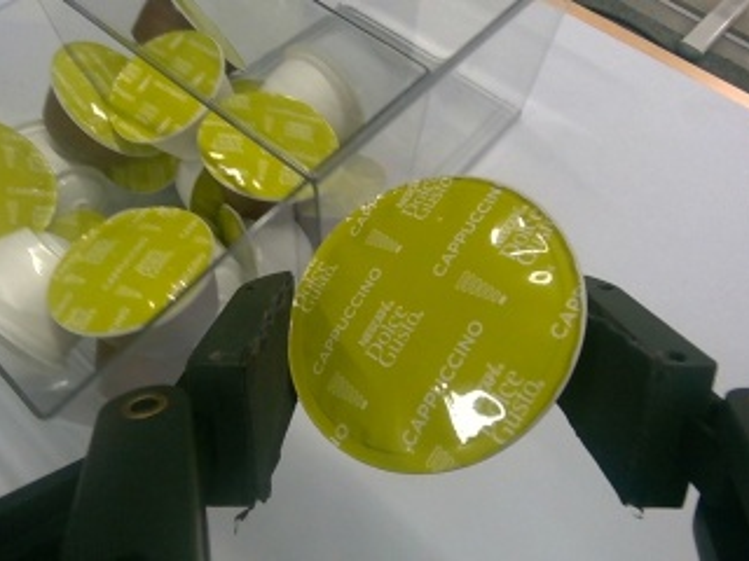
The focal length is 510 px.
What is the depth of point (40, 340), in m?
0.16
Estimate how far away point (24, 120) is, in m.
0.22
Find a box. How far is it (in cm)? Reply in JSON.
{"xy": [436, 82], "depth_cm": 18.2}
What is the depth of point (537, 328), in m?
0.07
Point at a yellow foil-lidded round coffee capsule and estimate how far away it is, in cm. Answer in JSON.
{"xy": [438, 321], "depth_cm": 7.5}
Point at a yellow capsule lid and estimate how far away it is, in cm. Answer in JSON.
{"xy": [143, 255], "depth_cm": 16.1}
